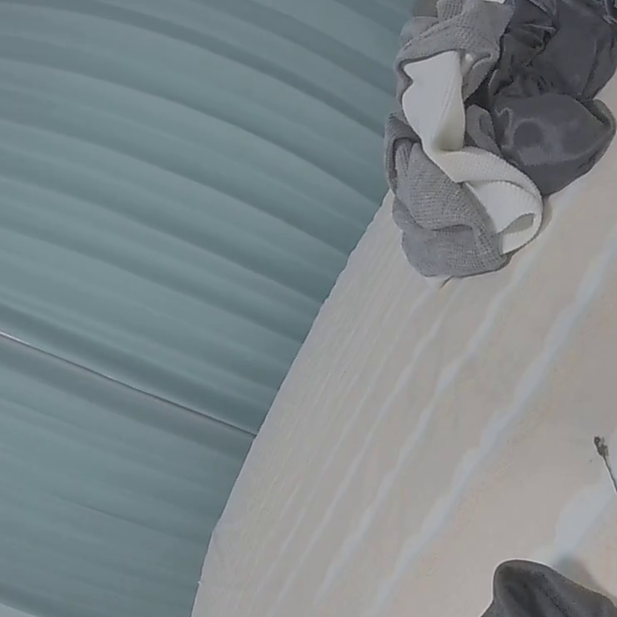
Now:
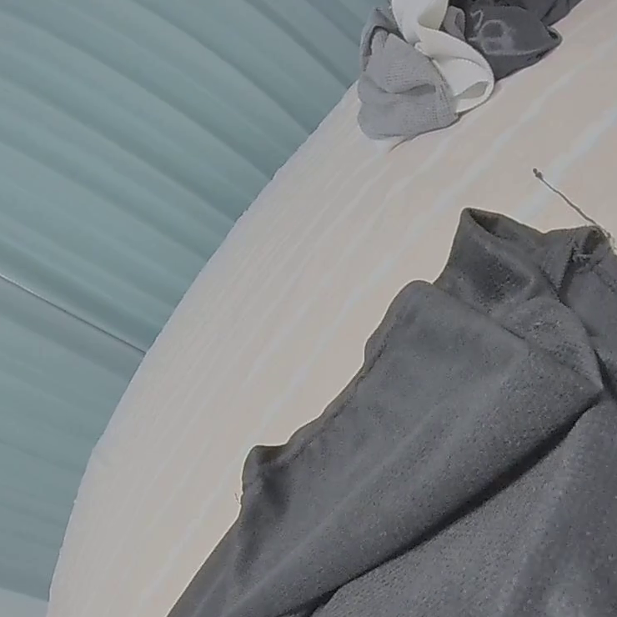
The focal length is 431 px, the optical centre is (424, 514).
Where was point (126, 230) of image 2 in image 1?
[216, 322]
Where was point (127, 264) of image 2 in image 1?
[223, 354]
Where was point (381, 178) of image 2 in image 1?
[433, 339]
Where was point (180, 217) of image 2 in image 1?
[266, 304]
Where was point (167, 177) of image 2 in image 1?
[246, 267]
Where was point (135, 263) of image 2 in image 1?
[230, 352]
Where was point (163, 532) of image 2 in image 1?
out of view
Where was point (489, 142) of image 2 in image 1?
[544, 335]
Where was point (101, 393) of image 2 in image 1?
[214, 472]
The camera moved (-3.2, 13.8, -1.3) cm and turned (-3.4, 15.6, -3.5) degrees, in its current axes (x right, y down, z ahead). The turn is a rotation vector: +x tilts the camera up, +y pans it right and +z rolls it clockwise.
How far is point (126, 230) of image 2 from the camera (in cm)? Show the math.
Match in image 1: (216, 322)
Lens distortion: too large to triangulate
Estimated depth ≈ 108.6 cm
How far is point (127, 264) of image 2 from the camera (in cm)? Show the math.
Match in image 1: (223, 354)
Lens distortion: too large to triangulate
Estimated depth ≈ 116.4 cm
